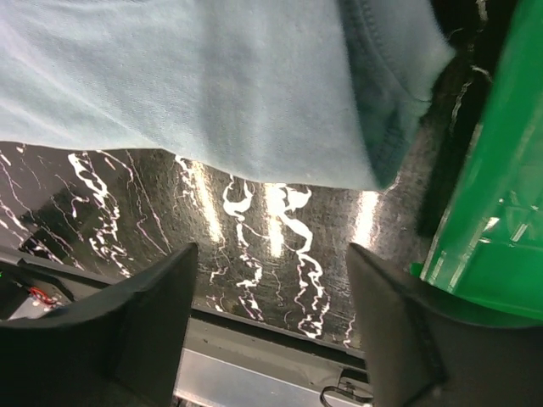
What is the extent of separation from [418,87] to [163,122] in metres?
0.11

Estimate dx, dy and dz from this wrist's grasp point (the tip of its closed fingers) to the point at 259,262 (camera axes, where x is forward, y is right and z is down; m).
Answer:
(0.126, -0.011, 0.026)

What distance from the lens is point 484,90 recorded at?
132mm

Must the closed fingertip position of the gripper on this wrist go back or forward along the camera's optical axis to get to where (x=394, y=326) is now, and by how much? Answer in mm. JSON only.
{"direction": "back", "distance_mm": 56}

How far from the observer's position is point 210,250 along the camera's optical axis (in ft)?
0.94

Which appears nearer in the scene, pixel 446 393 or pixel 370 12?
pixel 446 393

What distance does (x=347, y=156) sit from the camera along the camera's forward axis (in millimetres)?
129

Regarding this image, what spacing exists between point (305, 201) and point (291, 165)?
0.07m

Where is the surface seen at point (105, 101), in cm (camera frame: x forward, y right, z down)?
(15.0, -7.7, -4.8)

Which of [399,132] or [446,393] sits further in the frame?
[399,132]

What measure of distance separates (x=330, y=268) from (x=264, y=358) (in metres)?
0.24

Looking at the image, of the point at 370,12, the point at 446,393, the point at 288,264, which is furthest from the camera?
the point at 288,264

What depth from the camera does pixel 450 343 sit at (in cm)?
6.4

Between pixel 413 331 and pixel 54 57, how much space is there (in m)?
0.18

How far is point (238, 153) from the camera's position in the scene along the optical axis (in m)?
0.15

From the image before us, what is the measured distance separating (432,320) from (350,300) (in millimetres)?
212

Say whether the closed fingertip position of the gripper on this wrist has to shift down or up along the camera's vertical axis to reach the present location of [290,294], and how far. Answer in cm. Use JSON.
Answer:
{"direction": "down", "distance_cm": 5.9}

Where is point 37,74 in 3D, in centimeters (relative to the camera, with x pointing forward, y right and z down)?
(18.1, -13.1, -7.3)

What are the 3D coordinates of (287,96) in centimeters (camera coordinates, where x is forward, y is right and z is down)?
(13.1, 0.5, -4.4)

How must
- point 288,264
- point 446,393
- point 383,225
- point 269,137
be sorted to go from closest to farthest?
point 446,393 < point 269,137 < point 383,225 < point 288,264

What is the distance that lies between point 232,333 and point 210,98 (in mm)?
336

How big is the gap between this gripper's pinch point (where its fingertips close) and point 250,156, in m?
0.04

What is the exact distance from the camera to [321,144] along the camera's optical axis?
0.432 feet

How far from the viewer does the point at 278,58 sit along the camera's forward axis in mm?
126

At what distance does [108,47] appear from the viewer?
14.2cm

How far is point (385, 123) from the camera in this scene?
0.490ft

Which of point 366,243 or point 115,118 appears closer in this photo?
point 115,118
